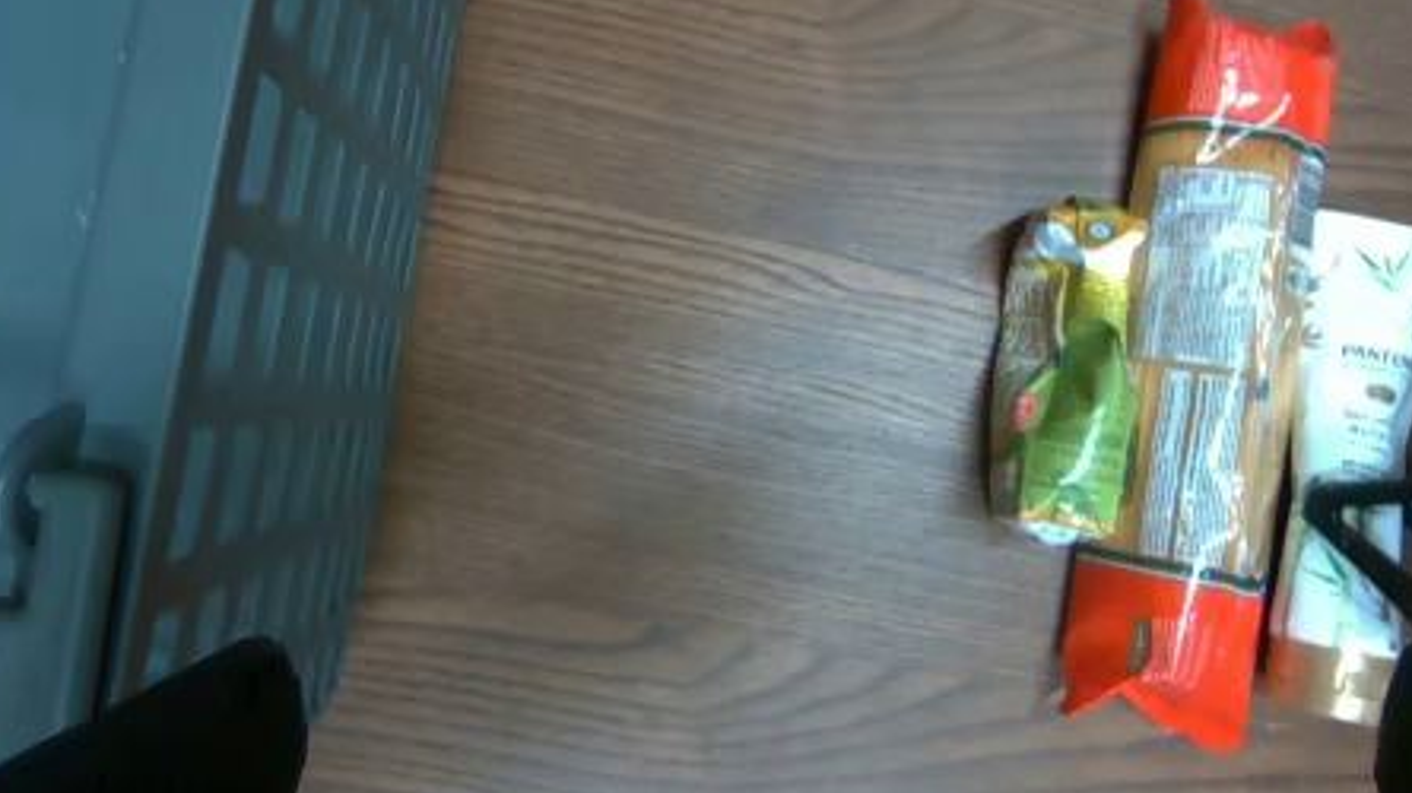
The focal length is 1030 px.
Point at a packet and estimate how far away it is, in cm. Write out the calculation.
Pixel: (1226, 182)
Opposite edges: (1149, 716), (1249, 25)
Size in pixels = sqrt((1249 - 1149)^2 + (716 - 25)^2) = 698 px
Real size ≈ 28.1 cm
Distance = focal length * real size / size in pixels = 1030 * 28.1 / 698 = 41.5 cm
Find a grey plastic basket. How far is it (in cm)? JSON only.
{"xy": [30, 366], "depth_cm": 39.5}
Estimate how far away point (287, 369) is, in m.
0.25
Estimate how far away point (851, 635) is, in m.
0.43
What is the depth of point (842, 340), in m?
0.43
